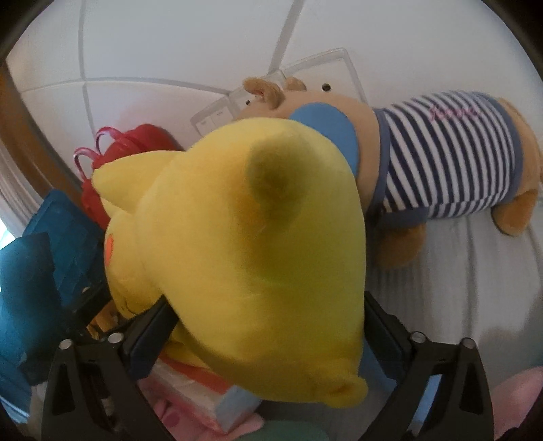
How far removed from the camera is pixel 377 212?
0.494ft

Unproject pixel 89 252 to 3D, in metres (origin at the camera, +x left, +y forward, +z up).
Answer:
(0.413, 0.350, -0.050)

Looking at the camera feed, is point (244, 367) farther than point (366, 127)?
No

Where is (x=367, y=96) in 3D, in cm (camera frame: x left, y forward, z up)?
(-12.2, 19.8, 16.5)

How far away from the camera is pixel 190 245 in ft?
0.234

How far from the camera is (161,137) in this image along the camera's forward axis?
12.07 inches

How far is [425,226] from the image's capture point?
0.469 ft

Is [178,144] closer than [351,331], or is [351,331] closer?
[351,331]

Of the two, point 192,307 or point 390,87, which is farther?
point 390,87

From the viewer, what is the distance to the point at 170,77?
237 mm

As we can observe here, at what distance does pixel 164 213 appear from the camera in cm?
7.7

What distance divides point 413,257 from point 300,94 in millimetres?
172

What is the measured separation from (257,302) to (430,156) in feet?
0.510

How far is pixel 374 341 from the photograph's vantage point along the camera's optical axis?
74 millimetres

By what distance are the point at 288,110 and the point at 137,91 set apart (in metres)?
0.317

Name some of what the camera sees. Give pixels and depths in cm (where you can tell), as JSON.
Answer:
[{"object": "brown bear", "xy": [441, 159], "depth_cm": 11.0}, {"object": "blue crate", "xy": [68, 237]}]

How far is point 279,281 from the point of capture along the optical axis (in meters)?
0.069

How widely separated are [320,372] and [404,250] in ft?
0.424
